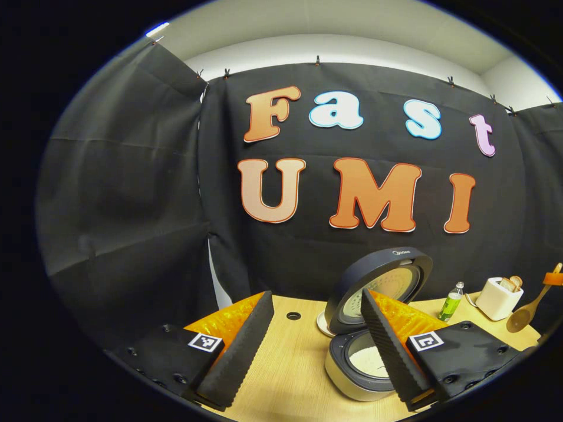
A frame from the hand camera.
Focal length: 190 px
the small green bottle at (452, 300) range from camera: 15.1 inches
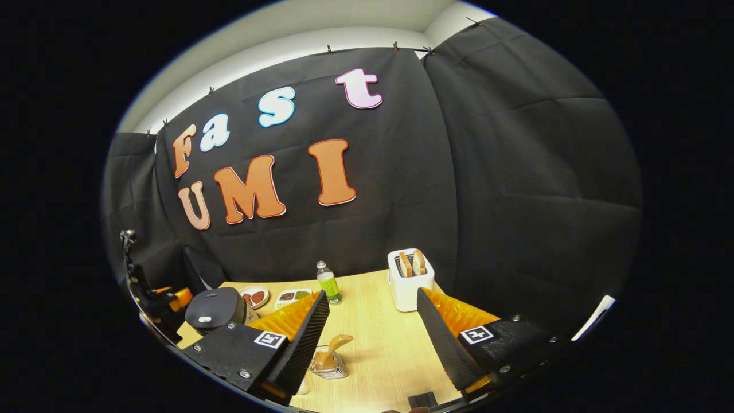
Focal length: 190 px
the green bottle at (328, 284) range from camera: 23.3 inches
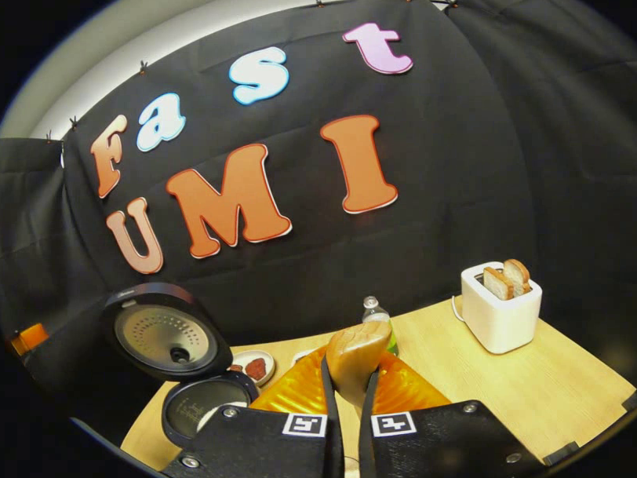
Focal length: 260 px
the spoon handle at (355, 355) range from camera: 4.0 inches
